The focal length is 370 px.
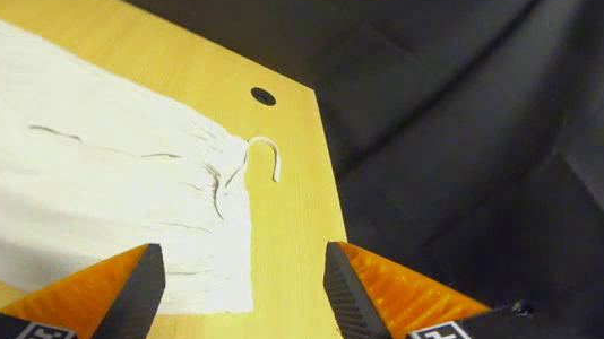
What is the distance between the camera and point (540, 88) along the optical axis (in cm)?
65.8

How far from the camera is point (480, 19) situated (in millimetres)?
690

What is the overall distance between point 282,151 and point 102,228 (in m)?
0.33

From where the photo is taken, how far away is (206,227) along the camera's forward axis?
1.237 ft

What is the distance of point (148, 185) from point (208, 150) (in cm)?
12.0

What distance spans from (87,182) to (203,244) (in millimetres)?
136

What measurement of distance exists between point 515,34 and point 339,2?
42.6 cm

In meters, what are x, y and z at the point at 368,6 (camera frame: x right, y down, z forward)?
(0.145, -0.362, 0.651)

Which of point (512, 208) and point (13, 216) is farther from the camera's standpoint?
point (512, 208)

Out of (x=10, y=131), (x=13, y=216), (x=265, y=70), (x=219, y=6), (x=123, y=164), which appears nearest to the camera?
(x=13, y=216)

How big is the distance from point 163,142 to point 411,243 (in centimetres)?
62.8

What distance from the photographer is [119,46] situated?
0.51 metres

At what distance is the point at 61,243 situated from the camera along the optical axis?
0.835 feet

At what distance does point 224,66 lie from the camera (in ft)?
2.19

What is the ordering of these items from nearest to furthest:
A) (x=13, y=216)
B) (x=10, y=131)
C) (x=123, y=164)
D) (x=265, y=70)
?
(x=13, y=216)
(x=10, y=131)
(x=123, y=164)
(x=265, y=70)

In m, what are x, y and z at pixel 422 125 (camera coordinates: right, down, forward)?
(0.279, -0.101, 0.800)

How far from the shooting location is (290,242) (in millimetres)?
442

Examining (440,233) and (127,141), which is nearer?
(127,141)

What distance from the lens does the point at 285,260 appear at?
0.42m

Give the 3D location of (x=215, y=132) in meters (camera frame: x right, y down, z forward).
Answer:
(-0.122, -0.058, 0.501)

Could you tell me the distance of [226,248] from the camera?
37.7 centimetres

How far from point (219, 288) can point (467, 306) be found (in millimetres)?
278

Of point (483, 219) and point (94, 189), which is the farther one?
point (483, 219)
